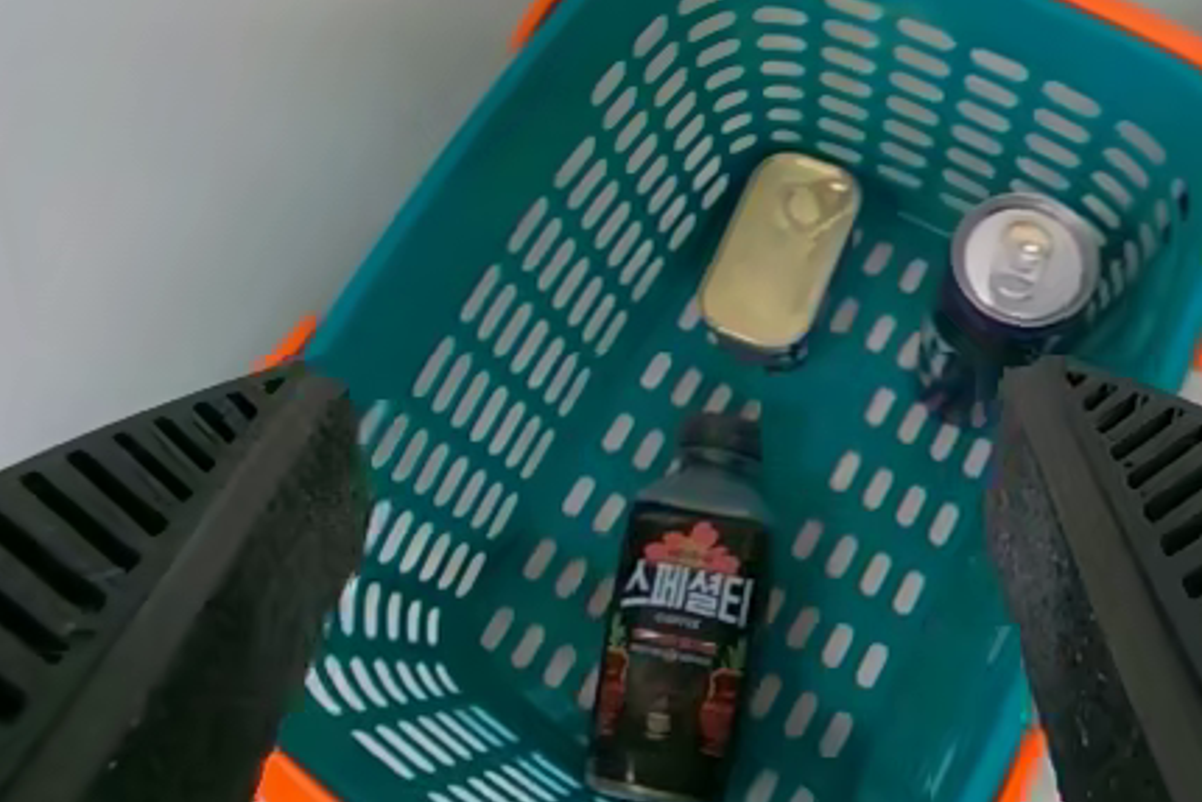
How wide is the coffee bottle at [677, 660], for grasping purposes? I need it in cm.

5.8

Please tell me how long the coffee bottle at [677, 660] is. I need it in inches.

6.4

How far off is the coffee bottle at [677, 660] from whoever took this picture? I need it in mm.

444

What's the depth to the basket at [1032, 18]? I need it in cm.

43.3

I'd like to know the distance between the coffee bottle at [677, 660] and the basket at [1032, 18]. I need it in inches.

11.6

